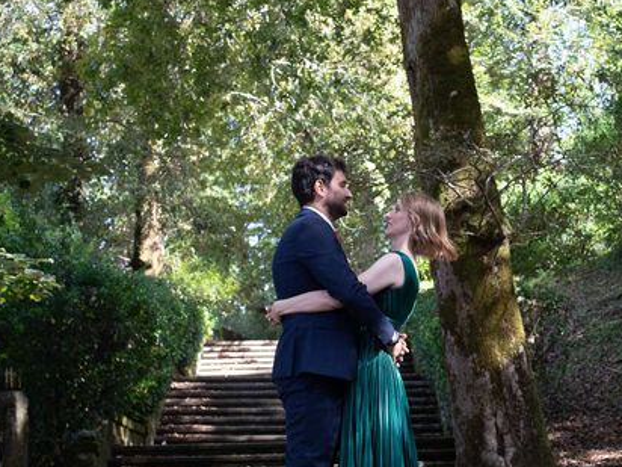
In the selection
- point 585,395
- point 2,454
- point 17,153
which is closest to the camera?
point 17,153

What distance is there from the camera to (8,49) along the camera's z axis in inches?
1060

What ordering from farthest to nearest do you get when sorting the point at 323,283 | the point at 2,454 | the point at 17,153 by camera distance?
the point at 2,454, the point at 17,153, the point at 323,283

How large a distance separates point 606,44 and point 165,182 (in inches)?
399

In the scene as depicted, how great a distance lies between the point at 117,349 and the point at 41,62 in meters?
10.00

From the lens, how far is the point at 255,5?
1874cm

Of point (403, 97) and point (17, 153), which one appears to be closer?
point (17, 153)

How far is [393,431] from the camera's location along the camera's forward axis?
6.34m

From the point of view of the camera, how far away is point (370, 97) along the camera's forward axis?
2489 cm

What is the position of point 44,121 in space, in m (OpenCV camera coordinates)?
(-5.52, -2.32, 27.42)

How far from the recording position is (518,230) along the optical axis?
14.7 metres

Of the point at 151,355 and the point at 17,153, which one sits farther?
the point at 151,355

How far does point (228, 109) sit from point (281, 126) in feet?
3.54

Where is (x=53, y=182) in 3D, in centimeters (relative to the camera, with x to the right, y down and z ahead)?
(-259, -52, 1332)

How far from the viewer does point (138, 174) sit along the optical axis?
27150mm

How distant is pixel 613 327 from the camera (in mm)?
24957

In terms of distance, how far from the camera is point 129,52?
723 inches

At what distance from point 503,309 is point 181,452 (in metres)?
7.56

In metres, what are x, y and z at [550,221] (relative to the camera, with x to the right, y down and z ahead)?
(2.76, -0.14, 15.04)

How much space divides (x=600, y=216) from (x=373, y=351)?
41.3 feet

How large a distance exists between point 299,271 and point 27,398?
13.7 m

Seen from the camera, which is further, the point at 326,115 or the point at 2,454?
the point at 326,115

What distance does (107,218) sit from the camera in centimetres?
3083
